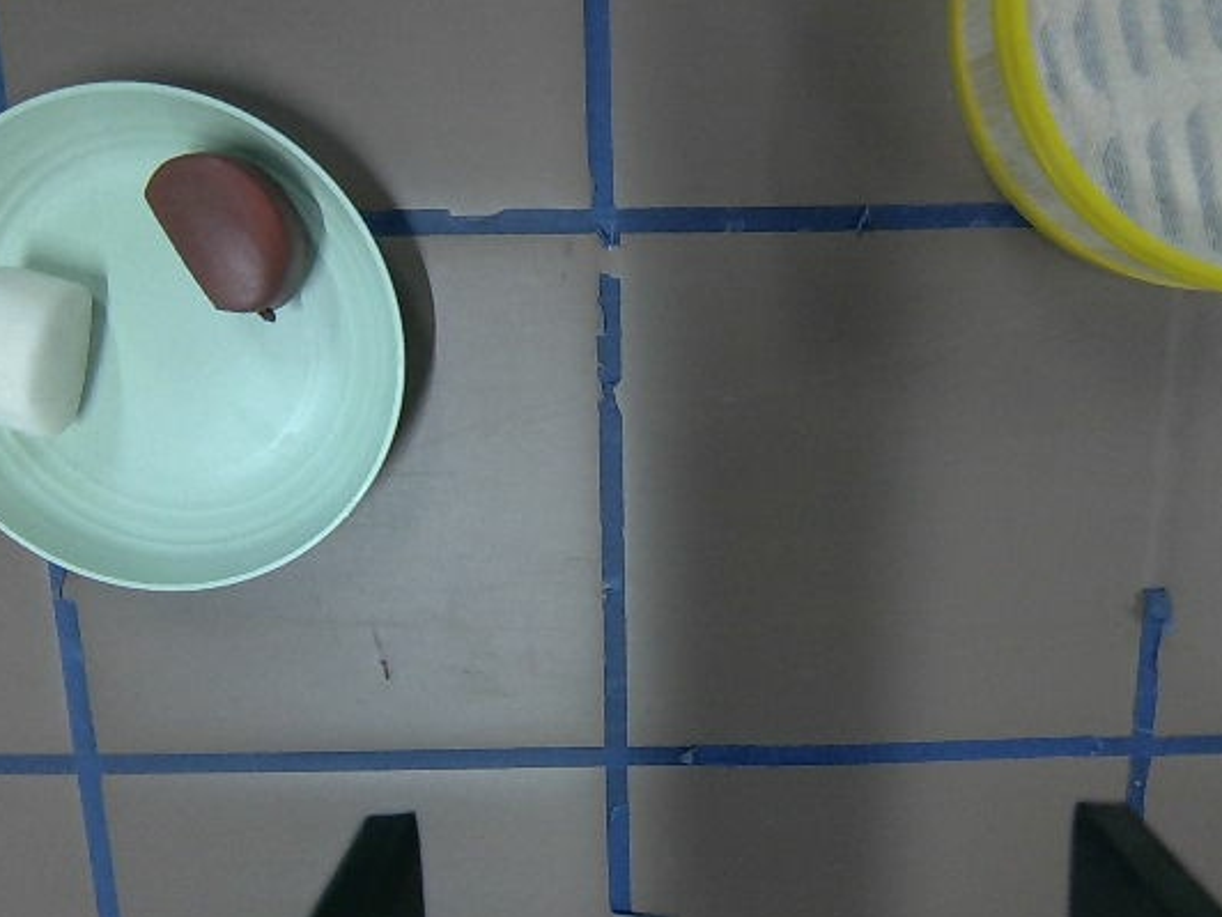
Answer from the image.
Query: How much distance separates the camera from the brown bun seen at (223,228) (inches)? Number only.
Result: 15.4
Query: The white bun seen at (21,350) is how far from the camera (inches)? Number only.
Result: 15.9
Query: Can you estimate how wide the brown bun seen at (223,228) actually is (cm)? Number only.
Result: 4.4
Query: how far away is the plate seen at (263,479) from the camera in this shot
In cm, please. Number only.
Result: 45.0
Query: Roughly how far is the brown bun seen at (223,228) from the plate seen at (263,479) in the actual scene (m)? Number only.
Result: 0.110
